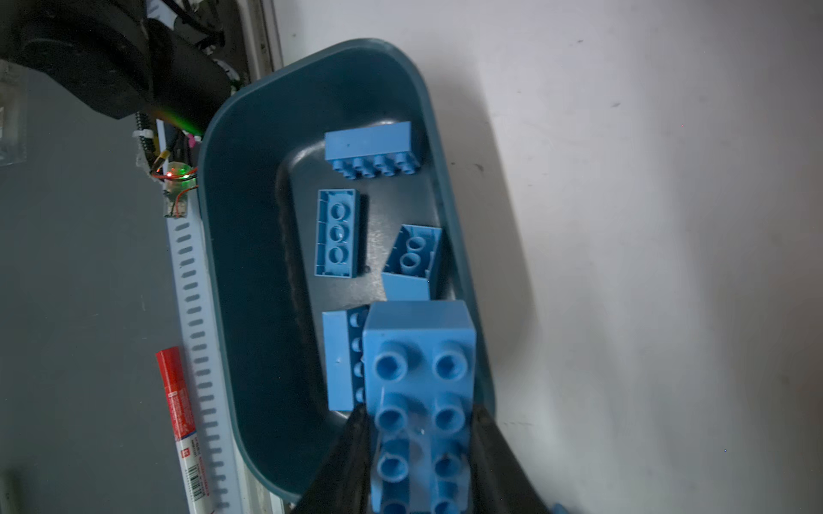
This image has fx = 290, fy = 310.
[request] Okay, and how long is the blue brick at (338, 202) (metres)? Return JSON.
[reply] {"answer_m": 0.065}
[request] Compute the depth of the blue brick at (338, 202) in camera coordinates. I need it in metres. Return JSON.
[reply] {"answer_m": 0.227}
